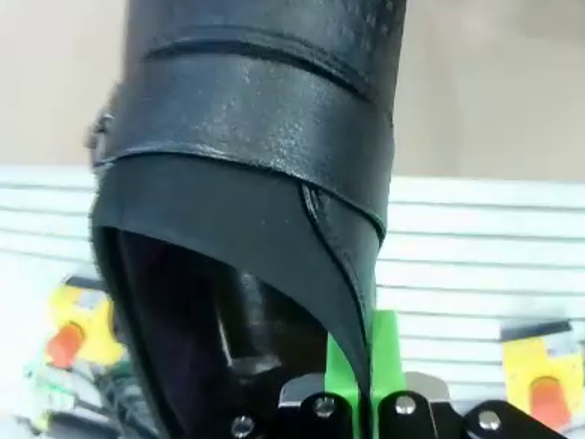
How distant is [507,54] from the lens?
0.267 metres

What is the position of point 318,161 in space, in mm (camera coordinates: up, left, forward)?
(10, -5, 98)

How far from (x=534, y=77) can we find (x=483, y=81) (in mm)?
29

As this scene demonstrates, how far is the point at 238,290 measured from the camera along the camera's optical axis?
0.147 meters

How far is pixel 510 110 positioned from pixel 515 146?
0.072 ft

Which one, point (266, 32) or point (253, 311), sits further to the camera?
point (253, 311)

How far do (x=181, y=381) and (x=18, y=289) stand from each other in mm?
599

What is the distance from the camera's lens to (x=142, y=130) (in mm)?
99

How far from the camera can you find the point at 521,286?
48.0cm

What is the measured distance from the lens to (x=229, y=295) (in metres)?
0.147

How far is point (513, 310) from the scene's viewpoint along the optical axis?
0.493 meters

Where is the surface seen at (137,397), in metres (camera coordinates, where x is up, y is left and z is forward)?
(-0.228, 0.202, 0.660)

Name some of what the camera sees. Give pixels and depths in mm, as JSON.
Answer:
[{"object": "black shoe", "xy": [269, 45], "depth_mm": 97}]

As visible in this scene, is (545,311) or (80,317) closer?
(545,311)

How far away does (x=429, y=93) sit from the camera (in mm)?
289

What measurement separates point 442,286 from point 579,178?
23.1cm

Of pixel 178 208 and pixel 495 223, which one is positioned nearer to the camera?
pixel 178 208

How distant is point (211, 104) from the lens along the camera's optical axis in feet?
0.312
